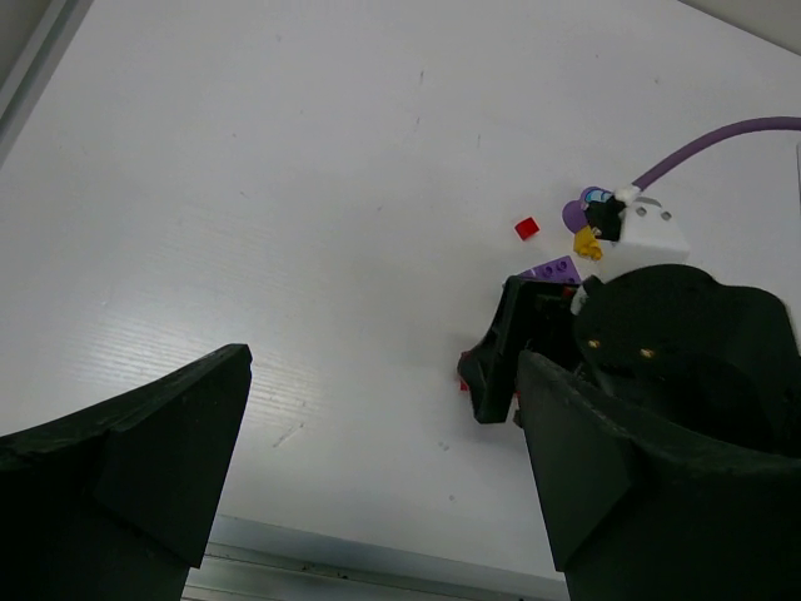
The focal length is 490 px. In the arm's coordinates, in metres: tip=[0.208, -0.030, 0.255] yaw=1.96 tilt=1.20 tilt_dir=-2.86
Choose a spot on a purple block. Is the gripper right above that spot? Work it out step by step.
Purple block: at (560, 269)
Going straight down, the gripper lands at: (307, 417)
Error right in the image ≈ 0.203 m
Error up in the image ≈ 0.129 m
Image right, in the arm's axes = (cos(yaw), sin(yaw)) = (cos(1.96), sin(1.96)) = (-0.379, 0.925)
Image up, in the arm's axes = (-sin(yaw), cos(yaw)) = (-0.925, -0.379)
Move = error right × image right + error up × image up = 0.203 × (-0.379, 0.925) + 0.129 × (-0.925, -0.379) = (-0.196, 0.139) m
Goal = tip + move = (0.208, -0.030) + (-0.196, 0.139) = (0.012, 0.109) m
Distance to move = √((-0.196)² + 0.139²) = 0.240 m
Lined up (within 0.02 m)? 0.240 ≥ 0.02, so no
